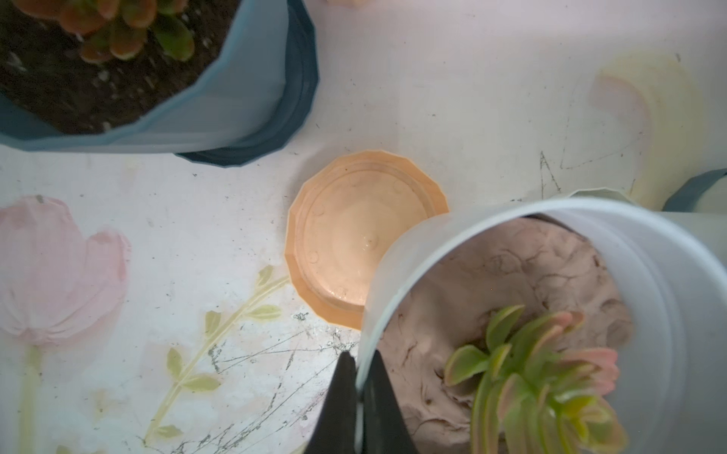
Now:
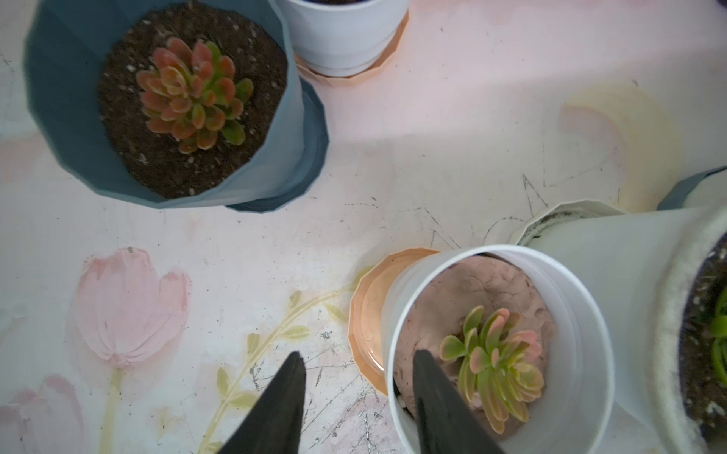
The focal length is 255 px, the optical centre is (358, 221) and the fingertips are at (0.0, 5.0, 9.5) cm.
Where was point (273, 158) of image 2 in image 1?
[236, 86]
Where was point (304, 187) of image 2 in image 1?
[284, 139]
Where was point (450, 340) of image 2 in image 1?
[464, 352]
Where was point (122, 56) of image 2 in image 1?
out of view
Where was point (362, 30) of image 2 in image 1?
out of view
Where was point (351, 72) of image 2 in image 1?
out of view
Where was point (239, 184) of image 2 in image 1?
[180, 118]
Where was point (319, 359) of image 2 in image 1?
[291, 342]
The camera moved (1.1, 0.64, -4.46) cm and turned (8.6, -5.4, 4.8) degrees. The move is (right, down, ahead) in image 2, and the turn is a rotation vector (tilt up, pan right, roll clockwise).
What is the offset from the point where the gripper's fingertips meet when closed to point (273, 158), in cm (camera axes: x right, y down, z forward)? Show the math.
Same point in image 1: (236, 86)
Lens distortion: small, but non-square pixels can throw off triangulation
Depth by eye ≈ 14.7 cm
Right of the camera ≈ -4.9 cm
Down from the camera ≈ -3.4 cm
From the fingertips = (right, down, depth) - fingertips = (-4.9, -3.4, 14.7) - (0.0, 5.0, 9.5) = (-4.9, -8.4, 5.2) cm
Between the fingers? no
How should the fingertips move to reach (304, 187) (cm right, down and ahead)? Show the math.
Same point in image 1: (284, 139)
Lens distortion: small
Without the rotation = (284, 139) rotated by (-8.6, 5.4, -4.8) degrees = (307, 186)
Parallax in x = 307 - 304 = 3 px, too small to triangulate
Depth by eye ≈ 25.2 cm
Right of the camera ≈ -5.3 cm
Down from the camera ≈ -3.1 cm
From the fingertips = (right, down, depth) - fingertips = (-5.3, -3.1, 25.2) - (0.0, 5.0, 9.5) = (-5.3, -8.1, 15.7) cm
Between the fingers? no
